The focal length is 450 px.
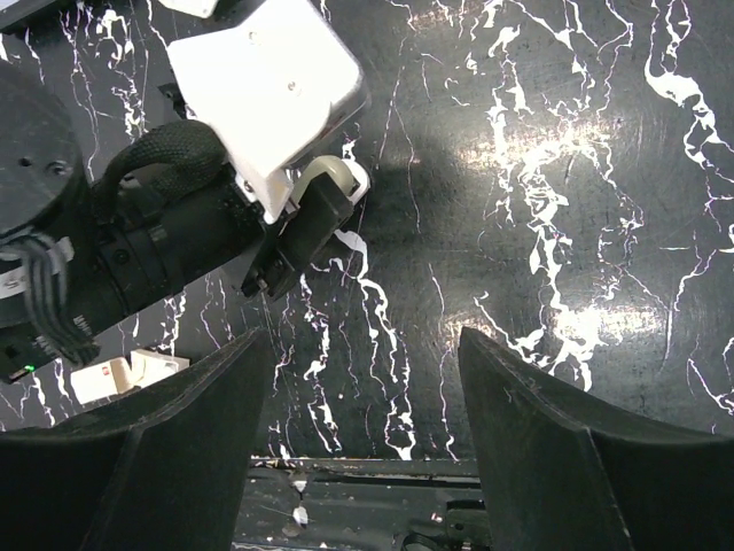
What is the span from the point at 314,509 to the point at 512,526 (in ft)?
1.071

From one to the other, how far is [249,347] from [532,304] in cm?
22.8

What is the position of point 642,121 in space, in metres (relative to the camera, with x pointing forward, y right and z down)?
(0.268, 0.166, -0.096)

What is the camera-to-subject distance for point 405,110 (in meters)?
0.310

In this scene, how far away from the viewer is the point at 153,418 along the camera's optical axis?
7.7cm

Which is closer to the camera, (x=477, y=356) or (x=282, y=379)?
(x=477, y=356)

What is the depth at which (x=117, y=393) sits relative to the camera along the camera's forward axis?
40.3 cm

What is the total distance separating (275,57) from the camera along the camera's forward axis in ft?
0.449

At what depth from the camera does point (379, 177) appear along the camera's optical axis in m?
0.322

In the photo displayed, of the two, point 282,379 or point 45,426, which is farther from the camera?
point 45,426

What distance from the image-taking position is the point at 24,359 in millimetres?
161

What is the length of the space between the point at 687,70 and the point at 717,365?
17.8 cm

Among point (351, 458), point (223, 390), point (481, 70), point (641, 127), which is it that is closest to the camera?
point (223, 390)

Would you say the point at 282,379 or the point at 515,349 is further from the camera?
the point at 282,379

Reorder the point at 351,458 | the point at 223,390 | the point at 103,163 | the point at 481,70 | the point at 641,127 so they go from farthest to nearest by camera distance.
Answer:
the point at 103,163, the point at 351,458, the point at 481,70, the point at 641,127, the point at 223,390

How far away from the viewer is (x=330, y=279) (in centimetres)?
34.4

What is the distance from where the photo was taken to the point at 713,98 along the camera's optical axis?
10.08 inches

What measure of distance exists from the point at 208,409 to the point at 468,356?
80 millimetres

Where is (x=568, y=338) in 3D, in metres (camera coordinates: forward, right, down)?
(0.299, 0.134, 0.039)

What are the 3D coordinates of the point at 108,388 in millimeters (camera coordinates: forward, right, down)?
(405, -235, 98)

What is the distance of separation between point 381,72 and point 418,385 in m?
0.225

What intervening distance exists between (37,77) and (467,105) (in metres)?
0.386

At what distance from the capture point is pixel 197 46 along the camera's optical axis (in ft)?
0.457
